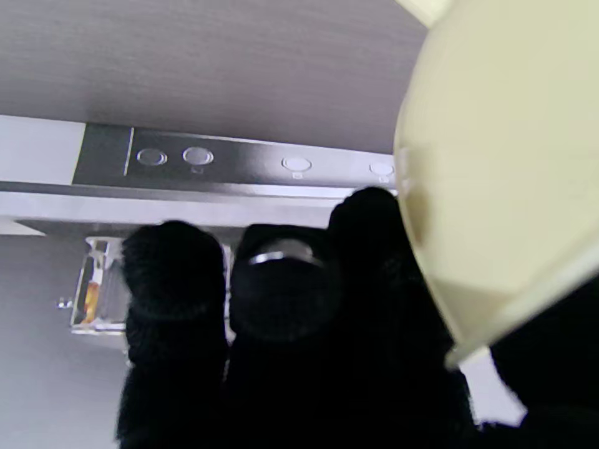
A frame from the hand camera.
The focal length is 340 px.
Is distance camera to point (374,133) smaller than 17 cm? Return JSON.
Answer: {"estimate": false}
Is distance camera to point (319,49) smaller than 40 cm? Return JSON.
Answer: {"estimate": true}
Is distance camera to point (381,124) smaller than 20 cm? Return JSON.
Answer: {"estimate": false}
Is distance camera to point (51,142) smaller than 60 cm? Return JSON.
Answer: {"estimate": true}
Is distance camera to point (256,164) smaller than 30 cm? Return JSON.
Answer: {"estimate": false}
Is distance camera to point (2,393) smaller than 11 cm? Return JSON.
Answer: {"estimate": false}
